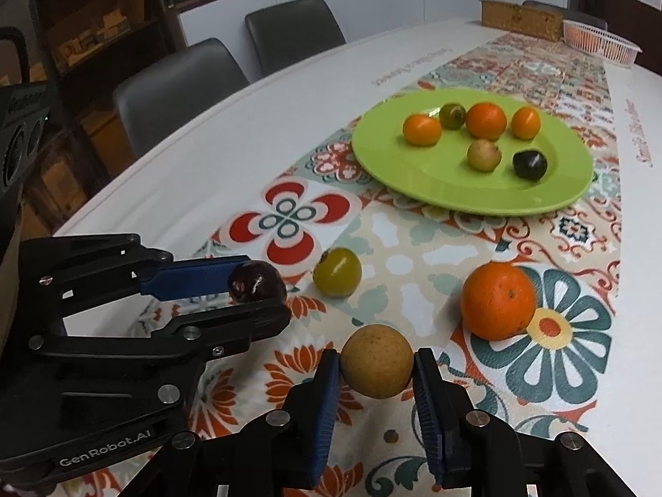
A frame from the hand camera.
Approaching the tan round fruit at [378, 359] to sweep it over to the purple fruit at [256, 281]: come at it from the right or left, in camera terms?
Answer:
Right
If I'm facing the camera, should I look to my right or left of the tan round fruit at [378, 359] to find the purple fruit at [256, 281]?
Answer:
Right
